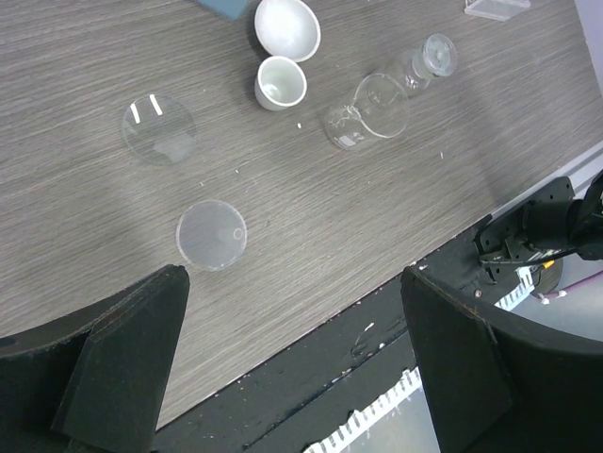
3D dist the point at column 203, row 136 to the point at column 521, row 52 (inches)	18.0
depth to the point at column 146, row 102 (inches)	12.3
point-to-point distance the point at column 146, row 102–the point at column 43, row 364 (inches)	11.6
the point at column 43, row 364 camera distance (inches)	2.5
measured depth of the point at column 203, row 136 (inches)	13.1
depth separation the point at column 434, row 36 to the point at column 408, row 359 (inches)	3.5
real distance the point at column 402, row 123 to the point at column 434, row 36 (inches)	3.2
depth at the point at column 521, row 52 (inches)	19.9
